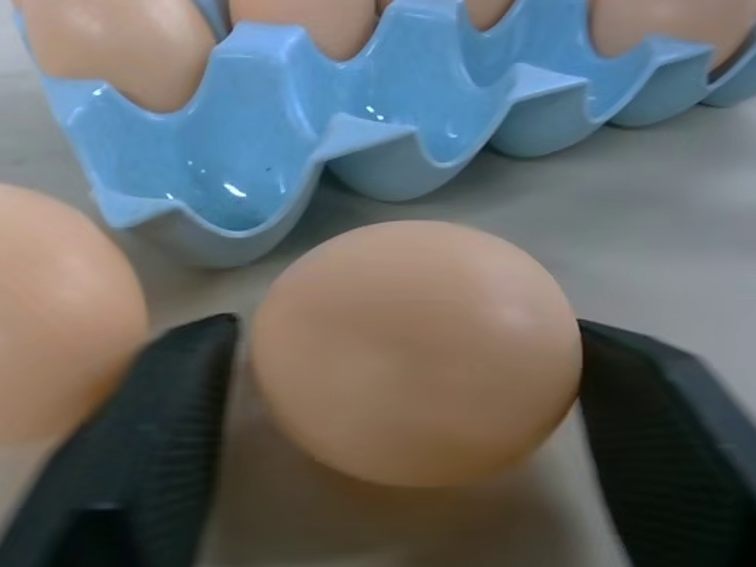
width of the egg at (415, 345): 50 millimeters
depth of the egg at (415, 345): 80 millimeters
